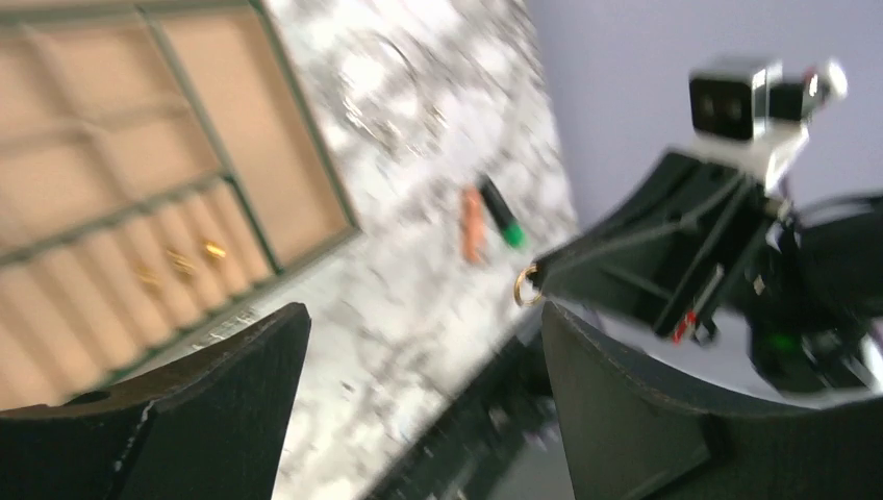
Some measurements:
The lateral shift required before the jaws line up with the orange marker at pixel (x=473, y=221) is 41 mm right.
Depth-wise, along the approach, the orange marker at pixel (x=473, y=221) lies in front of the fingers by 280 mm.
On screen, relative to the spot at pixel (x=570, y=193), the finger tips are lower.
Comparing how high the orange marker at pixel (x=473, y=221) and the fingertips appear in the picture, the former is higher.
